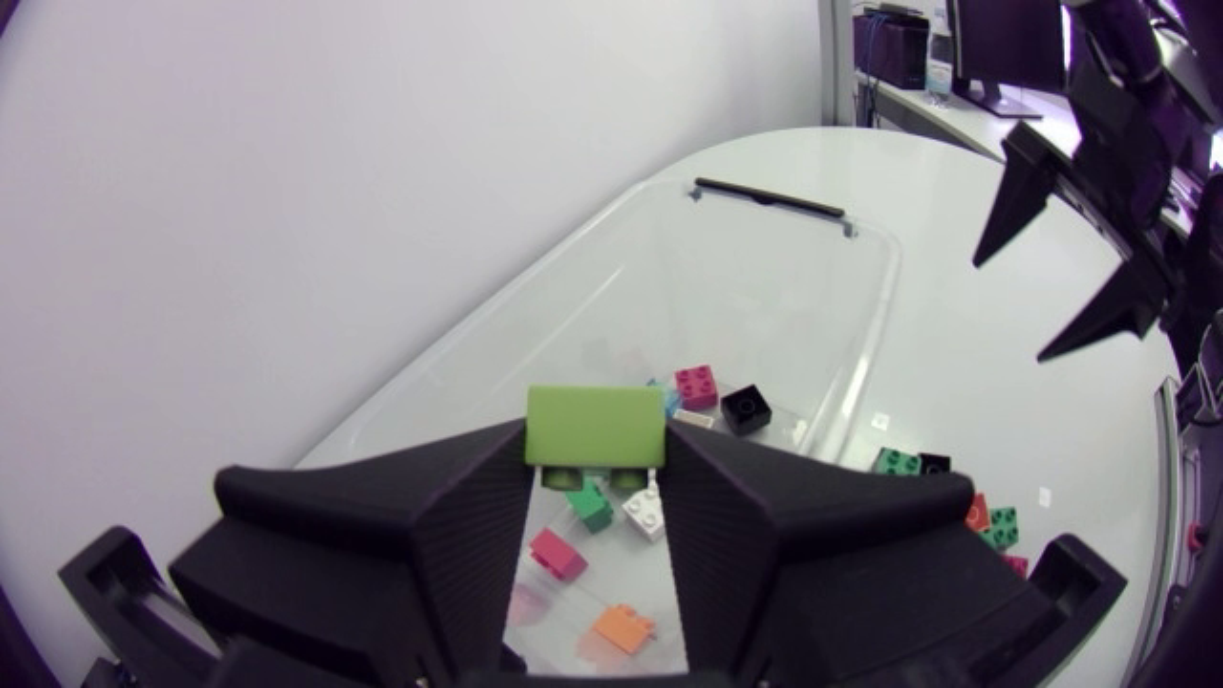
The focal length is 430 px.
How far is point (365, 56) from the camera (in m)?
0.334
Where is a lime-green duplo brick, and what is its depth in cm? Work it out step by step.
Location: (595, 425)
Edges: (525, 426), (663, 428)
Apparent size = sqrt((663 - 525)**2 + (428 - 426)**2) = 138 px
Real size ~ 3.0 cm
Depth = focal length * real size / apparent size = 430 * 3.0 / 138 = 9.3 cm
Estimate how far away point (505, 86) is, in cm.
46.8
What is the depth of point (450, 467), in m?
0.061
